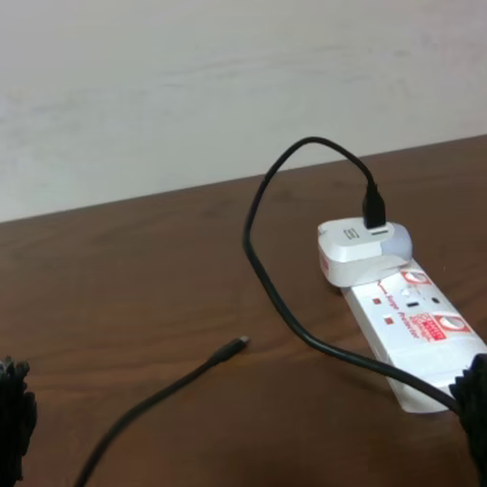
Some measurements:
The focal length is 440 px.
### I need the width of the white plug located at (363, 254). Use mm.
70mm

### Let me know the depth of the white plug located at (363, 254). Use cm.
33.0cm

